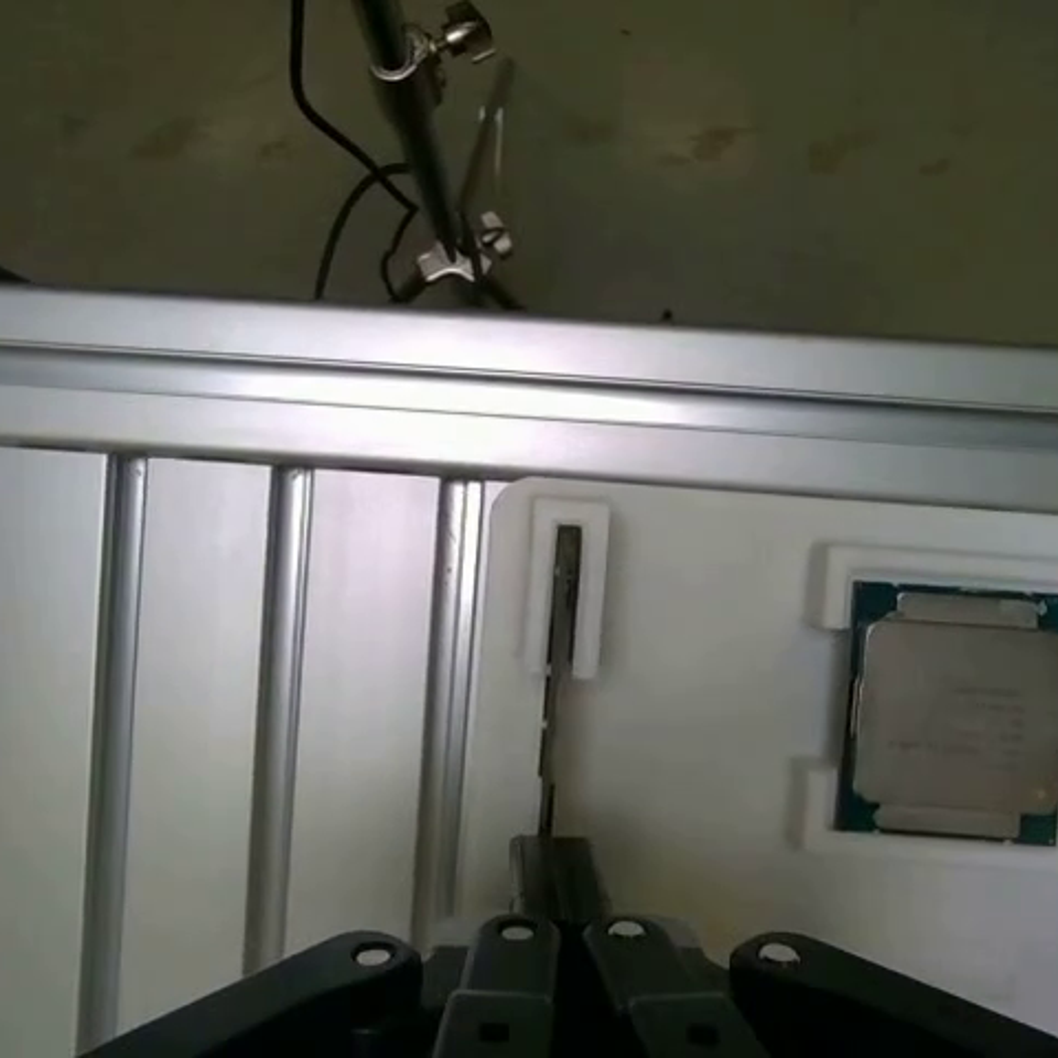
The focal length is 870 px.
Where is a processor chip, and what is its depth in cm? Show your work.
Position in the image: (959, 688)
Endpoints: (948, 835), (967, 589)
Size in the image = sqrt((967 - 948)**2 + (835 - 589)**2) = 247 px
True size ~ 5.1 cm
Distance from the camera = focal length * true size / size in the image = 870 * 5.1 / 247 = 18.0 cm
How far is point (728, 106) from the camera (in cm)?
105.1
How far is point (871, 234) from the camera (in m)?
1.039
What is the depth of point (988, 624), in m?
0.176
